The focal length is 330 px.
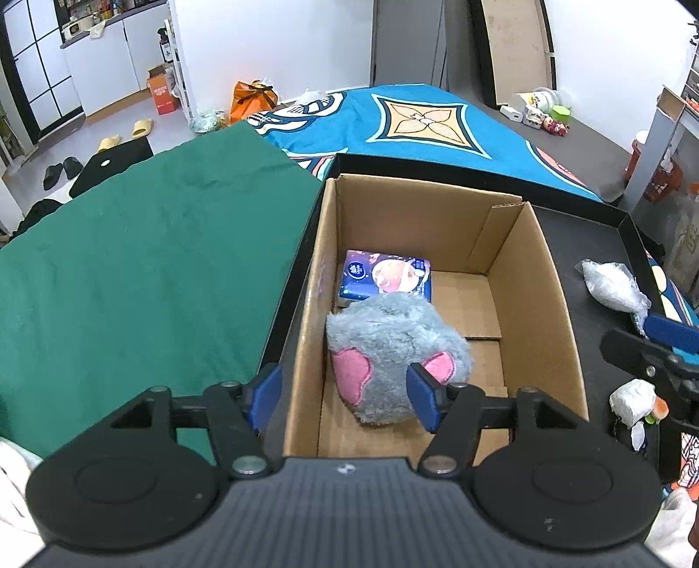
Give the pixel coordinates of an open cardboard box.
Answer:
(551, 280)

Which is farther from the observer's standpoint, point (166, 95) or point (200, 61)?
point (166, 95)

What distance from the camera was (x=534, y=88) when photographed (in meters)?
0.664

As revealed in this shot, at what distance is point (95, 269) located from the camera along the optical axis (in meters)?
0.317

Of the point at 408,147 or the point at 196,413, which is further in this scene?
the point at 408,147

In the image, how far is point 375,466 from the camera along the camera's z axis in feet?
0.194

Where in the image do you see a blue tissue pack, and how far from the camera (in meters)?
(385, 275), 0.259 meters

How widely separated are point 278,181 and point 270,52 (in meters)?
1.199

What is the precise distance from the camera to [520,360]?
21.0 centimetres

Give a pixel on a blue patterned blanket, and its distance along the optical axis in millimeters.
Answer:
(415, 118), 493 millimeters

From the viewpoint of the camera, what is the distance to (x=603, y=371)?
0.240 m

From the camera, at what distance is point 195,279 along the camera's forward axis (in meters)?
0.307

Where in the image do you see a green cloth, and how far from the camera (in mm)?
(153, 245), 337 mm

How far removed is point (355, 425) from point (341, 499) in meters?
0.174

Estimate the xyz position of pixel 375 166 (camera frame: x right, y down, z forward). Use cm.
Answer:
(3.7, -14.9, 36.7)

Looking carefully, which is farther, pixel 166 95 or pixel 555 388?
pixel 166 95

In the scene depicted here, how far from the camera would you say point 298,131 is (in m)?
0.465

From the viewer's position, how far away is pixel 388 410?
0.582 feet

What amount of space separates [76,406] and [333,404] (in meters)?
0.254

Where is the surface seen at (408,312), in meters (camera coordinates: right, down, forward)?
(0.038, 0.013, 0.193)

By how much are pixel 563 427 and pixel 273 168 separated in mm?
429
